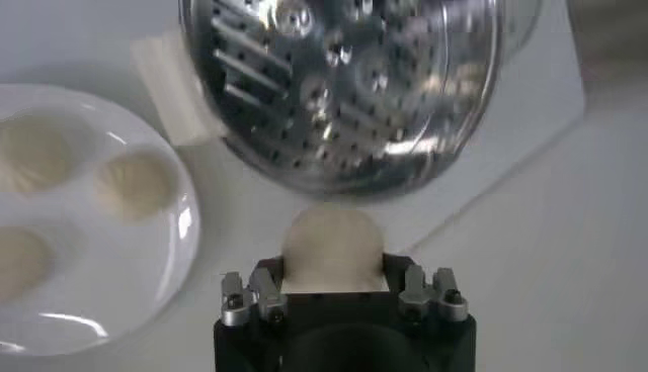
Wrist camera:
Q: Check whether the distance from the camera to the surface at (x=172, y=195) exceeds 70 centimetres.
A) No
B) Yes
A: A
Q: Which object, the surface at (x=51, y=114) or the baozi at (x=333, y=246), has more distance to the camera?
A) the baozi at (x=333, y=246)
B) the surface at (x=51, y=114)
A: B
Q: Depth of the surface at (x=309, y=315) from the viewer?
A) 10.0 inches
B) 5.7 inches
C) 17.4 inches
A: B
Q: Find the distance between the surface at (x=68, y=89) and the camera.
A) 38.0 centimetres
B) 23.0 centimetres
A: A
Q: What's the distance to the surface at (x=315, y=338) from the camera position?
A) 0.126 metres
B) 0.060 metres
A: A
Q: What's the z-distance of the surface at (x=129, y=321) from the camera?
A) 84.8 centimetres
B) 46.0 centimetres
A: B
